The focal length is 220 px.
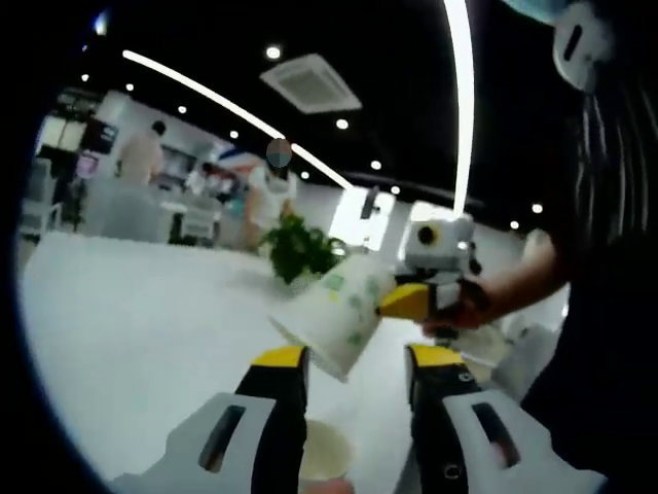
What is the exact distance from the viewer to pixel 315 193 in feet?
21.46

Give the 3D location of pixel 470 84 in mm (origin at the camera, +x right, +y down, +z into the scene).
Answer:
(995, -1412, 1224)

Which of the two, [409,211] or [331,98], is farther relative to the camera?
[409,211]

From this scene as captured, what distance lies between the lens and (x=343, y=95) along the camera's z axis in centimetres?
193.1

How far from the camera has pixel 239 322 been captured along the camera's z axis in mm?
485

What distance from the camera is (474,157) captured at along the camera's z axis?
2.95 meters

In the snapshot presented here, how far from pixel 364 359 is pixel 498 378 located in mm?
1028

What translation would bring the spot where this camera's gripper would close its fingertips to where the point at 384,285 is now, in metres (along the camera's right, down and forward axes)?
(0.025, -0.028, 0.029)

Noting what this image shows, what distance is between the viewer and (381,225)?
19.237ft

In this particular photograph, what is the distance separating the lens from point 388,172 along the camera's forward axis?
5055 millimetres

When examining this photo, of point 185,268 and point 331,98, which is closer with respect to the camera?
point 185,268

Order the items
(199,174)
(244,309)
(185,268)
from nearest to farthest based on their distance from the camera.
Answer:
1. (244,309)
2. (185,268)
3. (199,174)

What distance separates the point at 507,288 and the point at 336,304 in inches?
9.93

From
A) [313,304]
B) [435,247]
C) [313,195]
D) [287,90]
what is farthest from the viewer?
[313,195]

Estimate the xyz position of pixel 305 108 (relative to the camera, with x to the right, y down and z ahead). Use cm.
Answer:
(-60.3, -189.5, 237.5)

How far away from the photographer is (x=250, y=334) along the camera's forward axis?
0.45m

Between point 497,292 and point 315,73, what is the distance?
2360 mm

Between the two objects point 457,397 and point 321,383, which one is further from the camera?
point 321,383

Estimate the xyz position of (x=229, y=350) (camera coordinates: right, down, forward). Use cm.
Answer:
(-24.9, 19.8, 36.4)

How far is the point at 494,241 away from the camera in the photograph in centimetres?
463.8

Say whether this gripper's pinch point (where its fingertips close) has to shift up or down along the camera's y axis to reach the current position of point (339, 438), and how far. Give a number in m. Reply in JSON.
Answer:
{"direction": "down", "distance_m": 0.121}

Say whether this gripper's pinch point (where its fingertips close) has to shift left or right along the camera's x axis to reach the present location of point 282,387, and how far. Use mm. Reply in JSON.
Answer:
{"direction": "left", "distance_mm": 25}

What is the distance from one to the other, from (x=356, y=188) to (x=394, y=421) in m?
6.32

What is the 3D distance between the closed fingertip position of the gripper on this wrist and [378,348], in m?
0.55

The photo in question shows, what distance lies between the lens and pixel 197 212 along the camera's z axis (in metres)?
2.33

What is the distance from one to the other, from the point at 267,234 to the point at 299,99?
7.461 ft

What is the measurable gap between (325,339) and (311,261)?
2.237 feet
